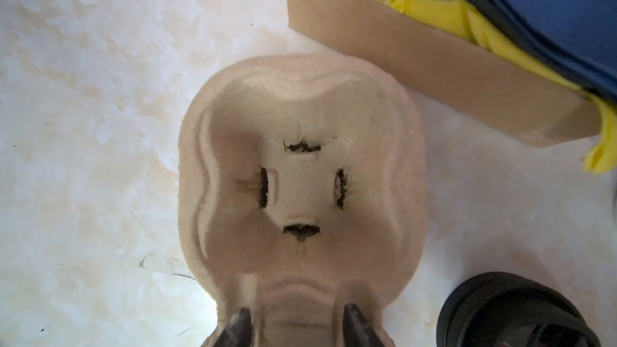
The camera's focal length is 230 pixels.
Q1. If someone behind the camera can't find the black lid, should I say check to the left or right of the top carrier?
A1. Right

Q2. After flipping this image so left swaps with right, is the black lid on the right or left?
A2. Left

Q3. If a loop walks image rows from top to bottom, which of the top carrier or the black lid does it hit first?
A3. The top carrier

